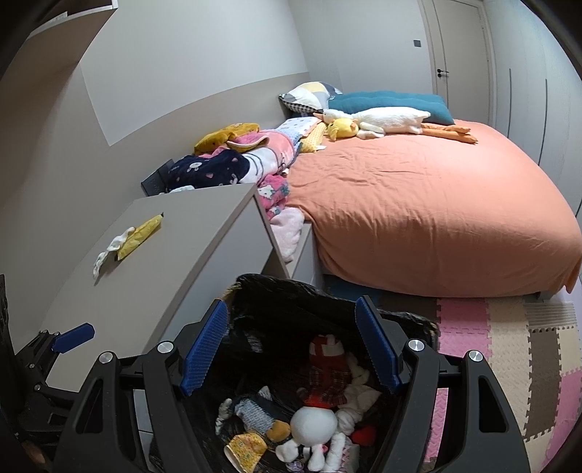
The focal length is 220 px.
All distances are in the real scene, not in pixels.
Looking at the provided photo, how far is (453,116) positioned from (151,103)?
3126mm

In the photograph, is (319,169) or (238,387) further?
(319,169)

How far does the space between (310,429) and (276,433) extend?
6.4 centimetres

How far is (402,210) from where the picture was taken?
0.733m

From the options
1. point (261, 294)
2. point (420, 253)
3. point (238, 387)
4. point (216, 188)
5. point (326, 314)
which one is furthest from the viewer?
point (420, 253)

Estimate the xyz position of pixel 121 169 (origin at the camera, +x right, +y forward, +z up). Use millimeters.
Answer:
(-570, 552, 252)

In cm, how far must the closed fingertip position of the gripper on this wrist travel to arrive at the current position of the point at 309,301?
19.5

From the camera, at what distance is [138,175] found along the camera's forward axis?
62.2cm

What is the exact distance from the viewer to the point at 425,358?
2.53 inches

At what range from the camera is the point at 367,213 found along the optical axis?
0.773m

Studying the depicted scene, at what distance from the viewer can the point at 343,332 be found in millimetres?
341

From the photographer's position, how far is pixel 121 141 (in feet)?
1.724

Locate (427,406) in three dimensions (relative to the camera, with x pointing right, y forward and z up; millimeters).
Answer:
(41, 44, -49)

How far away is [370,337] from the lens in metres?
0.093

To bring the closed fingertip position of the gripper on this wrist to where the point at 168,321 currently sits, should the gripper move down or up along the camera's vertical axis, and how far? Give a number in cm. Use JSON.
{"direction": "down", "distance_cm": 6.8}

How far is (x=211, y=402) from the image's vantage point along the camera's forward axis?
302mm

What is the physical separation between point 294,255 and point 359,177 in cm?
47.7

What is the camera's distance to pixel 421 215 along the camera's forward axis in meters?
0.702

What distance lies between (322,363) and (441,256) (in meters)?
0.623

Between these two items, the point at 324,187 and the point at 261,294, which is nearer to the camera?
the point at 261,294

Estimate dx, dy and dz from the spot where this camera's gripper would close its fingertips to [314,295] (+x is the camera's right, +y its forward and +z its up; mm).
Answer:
(30, 180, -35)

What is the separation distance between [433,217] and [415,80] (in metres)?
2.414

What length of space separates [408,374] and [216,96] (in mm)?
1251

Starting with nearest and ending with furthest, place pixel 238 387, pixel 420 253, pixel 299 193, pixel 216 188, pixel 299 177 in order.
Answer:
pixel 238 387, pixel 216 188, pixel 420 253, pixel 299 193, pixel 299 177

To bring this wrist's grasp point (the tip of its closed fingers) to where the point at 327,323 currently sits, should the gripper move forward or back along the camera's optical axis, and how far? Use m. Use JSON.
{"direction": "forward", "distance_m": 0.198}

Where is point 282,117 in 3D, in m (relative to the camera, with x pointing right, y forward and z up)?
(-0.082, 1.628, 1.043)

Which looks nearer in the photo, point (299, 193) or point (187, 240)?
point (187, 240)
